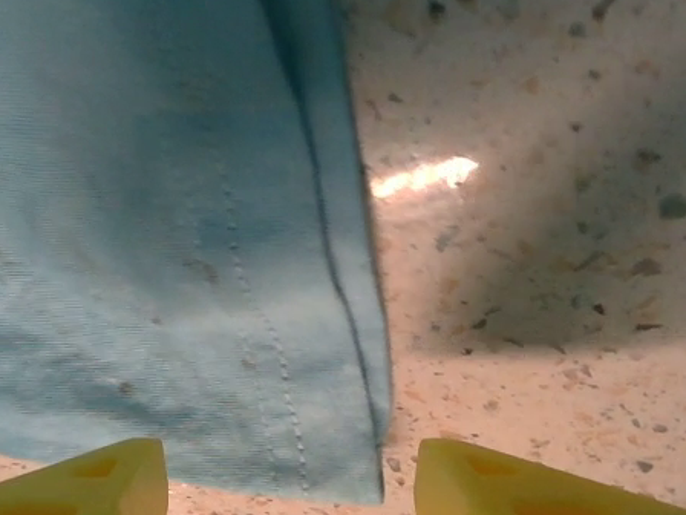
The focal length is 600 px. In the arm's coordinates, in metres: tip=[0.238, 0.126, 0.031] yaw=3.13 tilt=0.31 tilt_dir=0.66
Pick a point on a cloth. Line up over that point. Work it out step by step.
Cloth: at (80, 207)
Where the gripper would land: (319, 359)
Error right in the image ≈ -0.041 m
Error up in the image ≈ 0.028 m
Image right, in the arm's axes = (cos(yaw), sin(yaw)) = (cos(3.13), sin(3.13)) = (-1.000, 0.012)
Image up, in the arm's axes = (-sin(yaw), cos(yaw)) = (-0.012, -1.000)
Move = error right × image right + error up × image up = -0.041 × (-1.000, 0.012) + 0.028 × (-0.012, -1.000) = (0.041, -0.028) m
Goal = tip + move = (0.238, 0.126) + (0.041, -0.028) = (0.279, 0.098) m
Length of the move = √(0.041² + (-0.028)²) = 0.050 m
Lined up before moving (within 0.02 m)? 0.050 ≥ 0.02, so no
